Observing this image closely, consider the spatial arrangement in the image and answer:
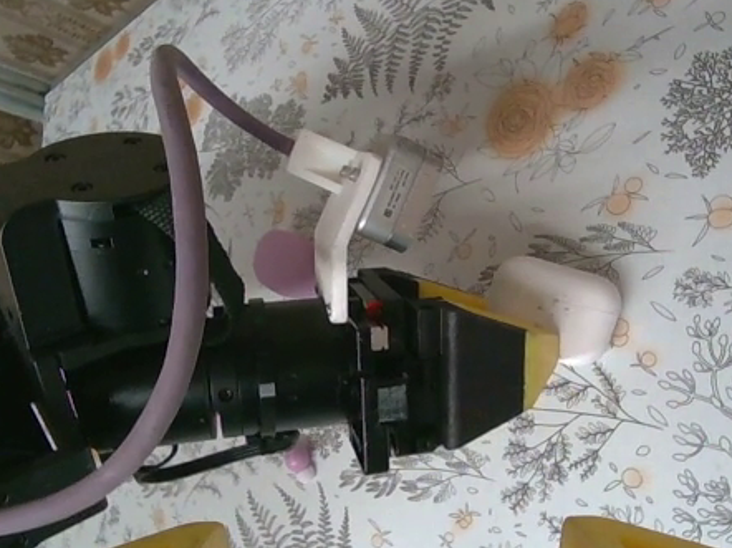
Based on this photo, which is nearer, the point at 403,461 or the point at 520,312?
the point at 520,312

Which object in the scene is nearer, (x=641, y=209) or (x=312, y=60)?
(x=641, y=209)

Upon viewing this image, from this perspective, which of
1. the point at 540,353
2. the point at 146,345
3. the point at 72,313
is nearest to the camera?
the point at 72,313

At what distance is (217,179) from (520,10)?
28.1 centimetres

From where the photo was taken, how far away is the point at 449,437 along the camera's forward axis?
10.48 inches

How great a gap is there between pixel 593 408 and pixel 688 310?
63 millimetres

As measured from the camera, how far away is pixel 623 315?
302 mm

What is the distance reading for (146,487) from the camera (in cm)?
54.9

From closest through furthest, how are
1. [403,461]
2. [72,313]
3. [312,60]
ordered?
[72,313] < [403,461] < [312,60]

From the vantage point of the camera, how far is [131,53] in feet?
2.225

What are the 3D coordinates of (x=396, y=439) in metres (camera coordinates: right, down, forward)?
(0.013, 0.068, 0.262)

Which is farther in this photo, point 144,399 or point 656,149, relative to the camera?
point 656,149

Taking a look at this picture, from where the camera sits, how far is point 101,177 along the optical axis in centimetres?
21.2

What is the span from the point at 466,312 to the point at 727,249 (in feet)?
0.398

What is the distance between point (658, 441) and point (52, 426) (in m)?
0.247

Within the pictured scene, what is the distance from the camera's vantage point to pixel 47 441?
0.225m

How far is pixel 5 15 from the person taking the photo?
2.428 ft

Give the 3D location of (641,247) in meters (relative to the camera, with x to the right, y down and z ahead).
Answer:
(0.130, -0.012, 0.301)

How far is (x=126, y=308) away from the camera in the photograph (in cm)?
21.8

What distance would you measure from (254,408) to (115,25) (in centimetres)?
63.9

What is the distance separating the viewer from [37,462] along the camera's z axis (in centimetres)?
21.3

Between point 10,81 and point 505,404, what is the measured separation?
2.682 feet

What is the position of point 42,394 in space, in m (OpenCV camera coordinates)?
(-0.109, 0.041, 0.218)
